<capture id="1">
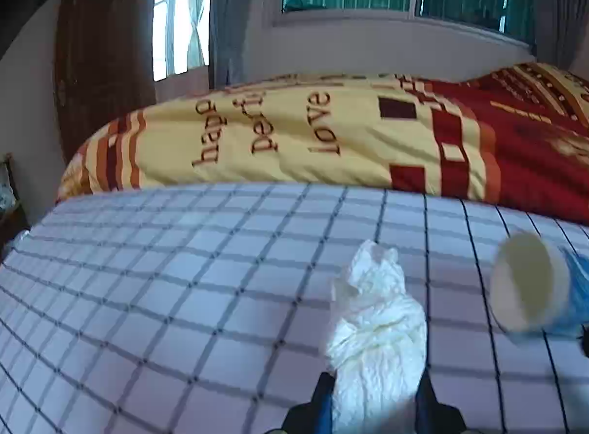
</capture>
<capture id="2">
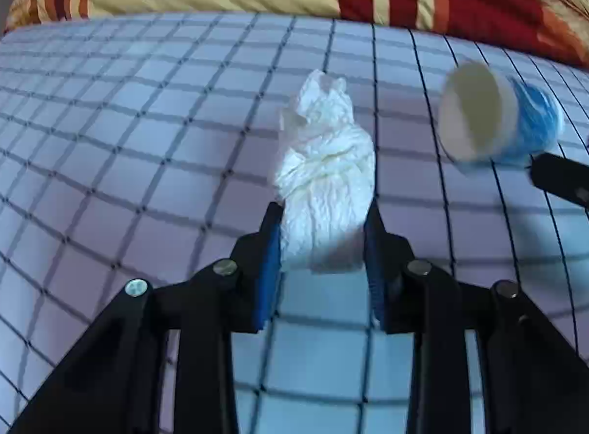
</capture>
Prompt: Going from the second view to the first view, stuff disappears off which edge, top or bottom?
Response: Bottom

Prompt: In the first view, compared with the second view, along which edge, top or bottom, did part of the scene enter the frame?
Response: Top

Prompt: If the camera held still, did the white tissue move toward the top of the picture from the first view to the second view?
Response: Yes

